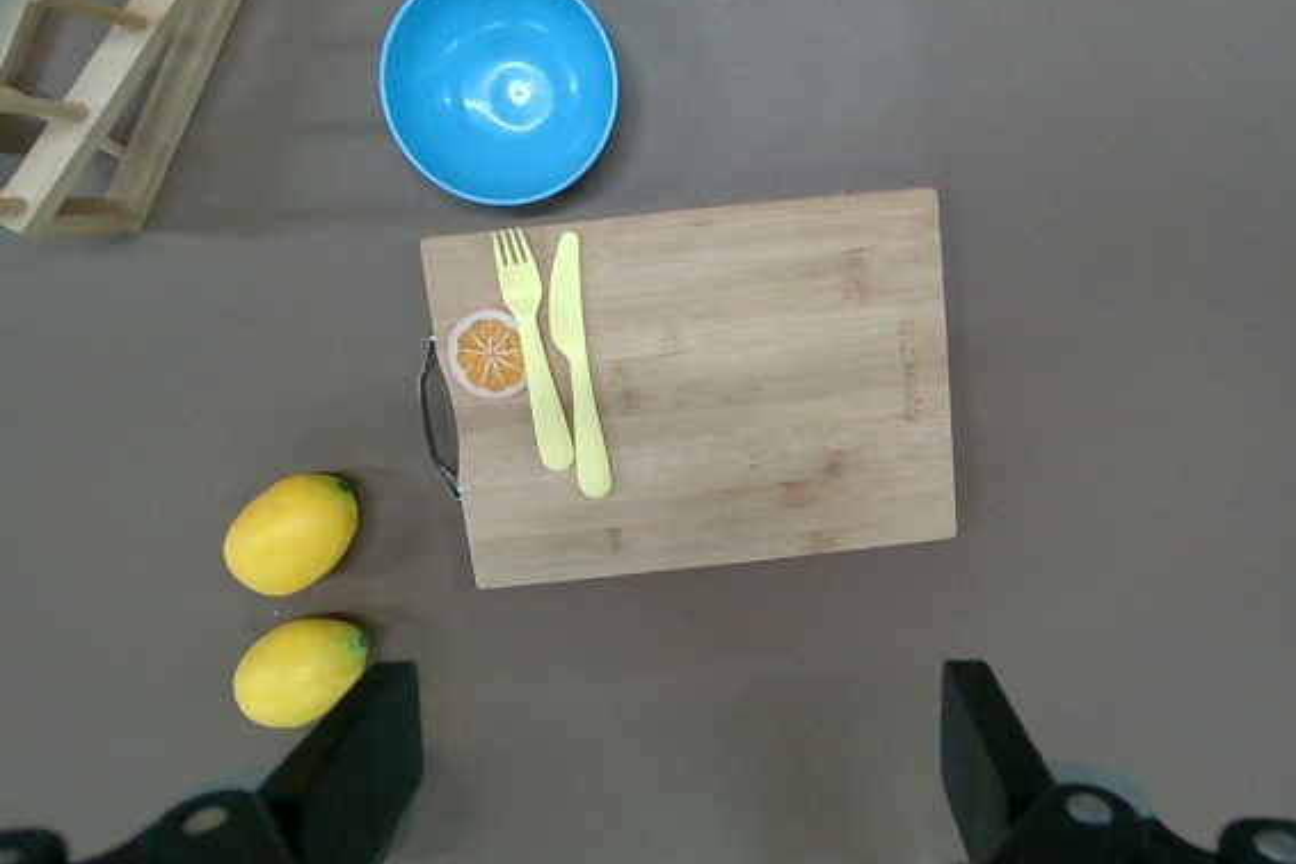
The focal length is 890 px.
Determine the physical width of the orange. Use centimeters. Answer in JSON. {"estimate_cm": 5}
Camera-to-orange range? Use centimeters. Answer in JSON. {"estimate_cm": 56}
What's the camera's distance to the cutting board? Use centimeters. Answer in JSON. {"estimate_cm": 57}
